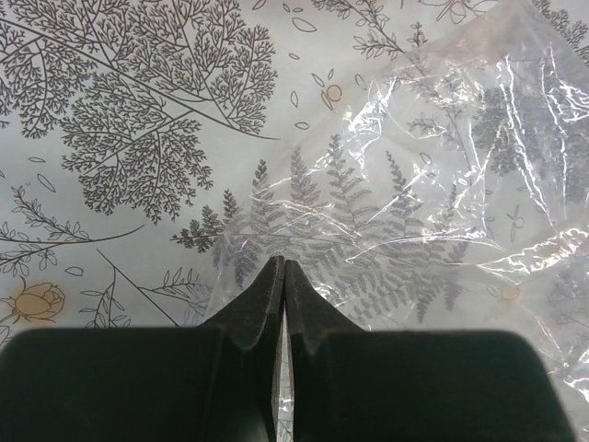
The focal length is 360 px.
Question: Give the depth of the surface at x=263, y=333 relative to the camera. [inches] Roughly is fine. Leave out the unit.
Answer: 3

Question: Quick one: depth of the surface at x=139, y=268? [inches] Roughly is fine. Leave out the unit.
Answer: 6

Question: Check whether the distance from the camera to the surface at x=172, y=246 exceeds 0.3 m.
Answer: No

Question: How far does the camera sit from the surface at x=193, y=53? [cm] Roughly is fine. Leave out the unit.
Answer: 15

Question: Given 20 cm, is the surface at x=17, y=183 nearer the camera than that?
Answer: Yes

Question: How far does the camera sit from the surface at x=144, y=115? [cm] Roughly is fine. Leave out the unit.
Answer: 15

